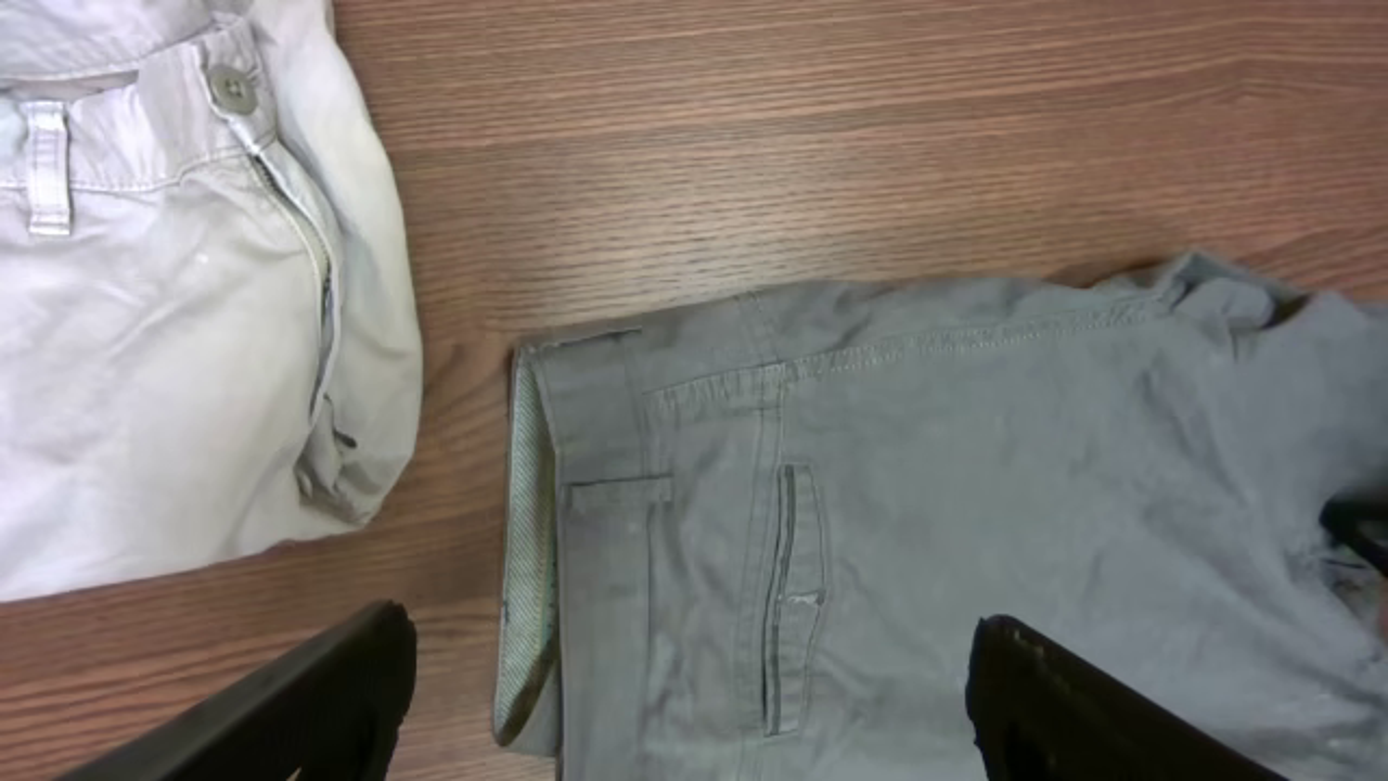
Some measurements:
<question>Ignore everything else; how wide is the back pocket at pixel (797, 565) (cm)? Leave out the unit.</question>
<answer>2.8</answer>
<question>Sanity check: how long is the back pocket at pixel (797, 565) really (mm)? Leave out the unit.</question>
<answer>135</answer>
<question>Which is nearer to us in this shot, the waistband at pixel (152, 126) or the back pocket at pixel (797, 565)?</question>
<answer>waistband</answer>
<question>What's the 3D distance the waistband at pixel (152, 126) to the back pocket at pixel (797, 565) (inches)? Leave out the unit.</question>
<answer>13.1</answer>
